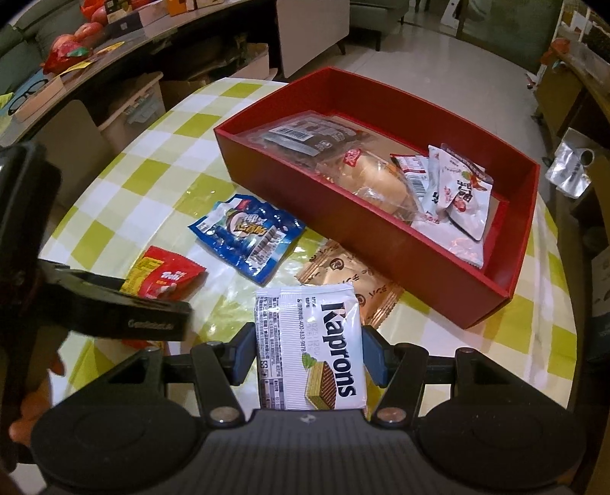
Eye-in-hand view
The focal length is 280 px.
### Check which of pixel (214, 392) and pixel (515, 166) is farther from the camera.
pixel (515, 166)

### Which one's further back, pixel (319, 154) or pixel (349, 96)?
pixel (349, 96)

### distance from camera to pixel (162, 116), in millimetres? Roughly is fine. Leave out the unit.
381

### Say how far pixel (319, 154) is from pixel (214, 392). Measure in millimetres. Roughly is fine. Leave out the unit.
193

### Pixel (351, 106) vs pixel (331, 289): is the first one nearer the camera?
no

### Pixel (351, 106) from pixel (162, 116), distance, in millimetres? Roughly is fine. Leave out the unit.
305

